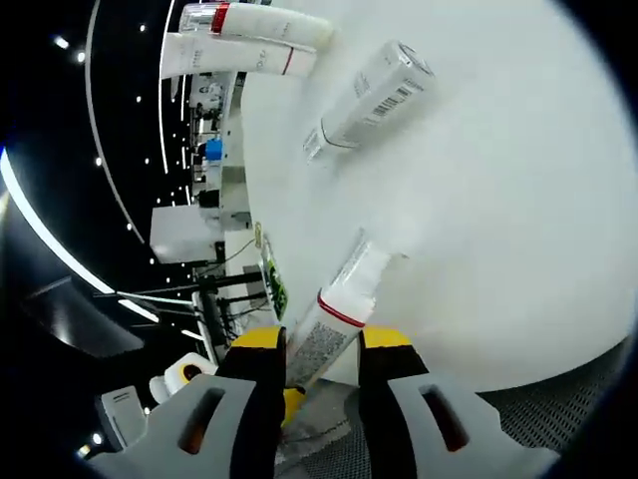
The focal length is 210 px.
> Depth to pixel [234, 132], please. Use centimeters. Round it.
234
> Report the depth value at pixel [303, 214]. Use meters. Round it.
0.26
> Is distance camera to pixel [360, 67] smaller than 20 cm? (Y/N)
Y.
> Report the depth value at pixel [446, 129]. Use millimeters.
87
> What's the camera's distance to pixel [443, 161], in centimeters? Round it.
9
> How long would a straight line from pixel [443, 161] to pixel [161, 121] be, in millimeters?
6179
